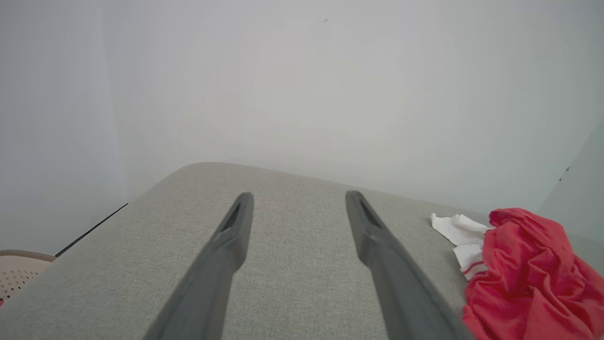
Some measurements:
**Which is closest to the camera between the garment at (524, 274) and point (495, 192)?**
garment at (524, 274)

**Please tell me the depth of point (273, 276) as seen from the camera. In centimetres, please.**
27.0

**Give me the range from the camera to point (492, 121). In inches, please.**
24.0

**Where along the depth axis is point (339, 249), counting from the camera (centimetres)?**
32.0

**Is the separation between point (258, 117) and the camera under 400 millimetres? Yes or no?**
no

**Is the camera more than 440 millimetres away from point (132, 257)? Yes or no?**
no

